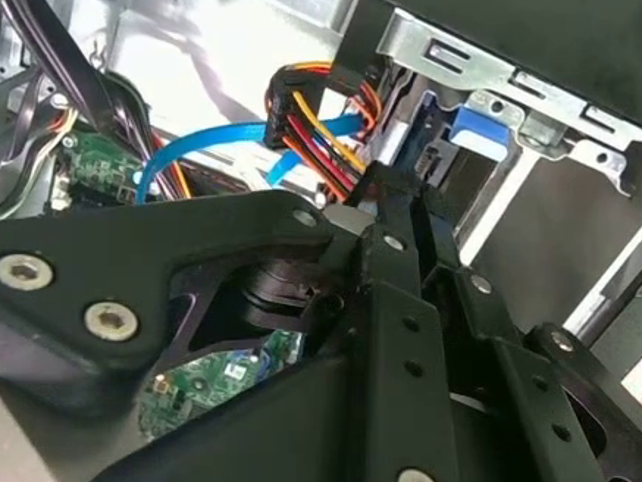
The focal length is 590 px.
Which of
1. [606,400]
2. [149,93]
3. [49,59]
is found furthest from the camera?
[149,93]

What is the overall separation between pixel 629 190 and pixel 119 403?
154mm

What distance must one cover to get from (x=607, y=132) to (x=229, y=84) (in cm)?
22.7

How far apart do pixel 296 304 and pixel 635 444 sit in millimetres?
65

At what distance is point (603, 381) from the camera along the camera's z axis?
0.106 metres

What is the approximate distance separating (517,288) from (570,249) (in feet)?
0.150

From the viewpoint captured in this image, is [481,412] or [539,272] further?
[539,272]

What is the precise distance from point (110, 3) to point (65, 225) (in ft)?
0.680

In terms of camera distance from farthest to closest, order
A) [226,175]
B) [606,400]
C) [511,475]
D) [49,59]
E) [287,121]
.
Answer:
1. [226,175]
2. [49,59]
3. [287,121]
4. [606,400]
5. [511,475]

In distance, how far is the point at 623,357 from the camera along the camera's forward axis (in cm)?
18.3

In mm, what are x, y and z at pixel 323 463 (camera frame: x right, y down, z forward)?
(0, 27, 70)

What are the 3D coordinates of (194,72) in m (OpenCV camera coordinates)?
(-0.070, -0.094, 0.330)

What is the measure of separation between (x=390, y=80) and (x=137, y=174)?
174 millimetres

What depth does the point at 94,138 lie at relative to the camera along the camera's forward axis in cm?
33.8

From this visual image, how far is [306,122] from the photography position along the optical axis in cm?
16.6

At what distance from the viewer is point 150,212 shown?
0.093m

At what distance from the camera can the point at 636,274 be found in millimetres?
172

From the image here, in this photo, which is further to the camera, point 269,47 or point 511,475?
point 269,47

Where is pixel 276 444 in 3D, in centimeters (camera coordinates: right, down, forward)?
(-0.5, 2.4, 6.9)

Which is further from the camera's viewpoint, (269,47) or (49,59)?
(269,47)

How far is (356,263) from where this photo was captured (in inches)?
4.43

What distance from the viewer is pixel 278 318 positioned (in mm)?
111

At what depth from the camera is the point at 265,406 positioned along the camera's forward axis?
7.4 cm
